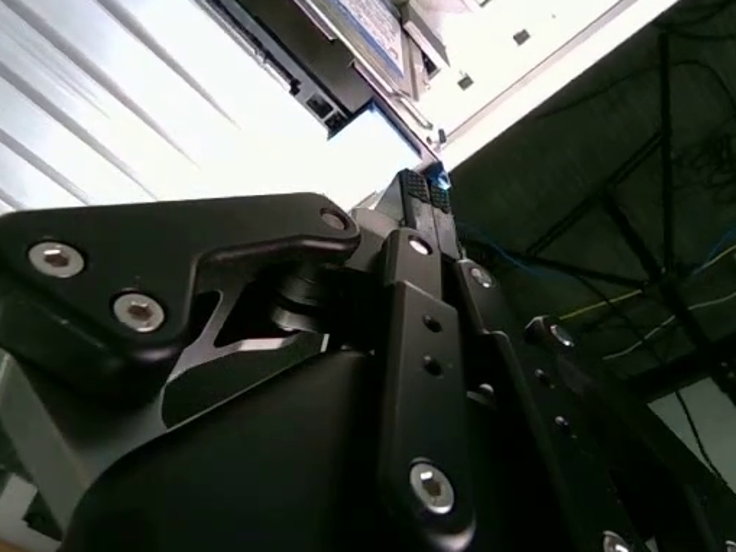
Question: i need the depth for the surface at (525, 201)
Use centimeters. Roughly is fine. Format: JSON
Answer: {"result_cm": 133}

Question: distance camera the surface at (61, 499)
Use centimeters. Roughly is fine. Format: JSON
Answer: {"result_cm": 7}

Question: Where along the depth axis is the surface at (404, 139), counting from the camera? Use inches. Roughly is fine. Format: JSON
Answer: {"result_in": 7}

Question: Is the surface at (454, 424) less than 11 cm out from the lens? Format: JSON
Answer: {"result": true}

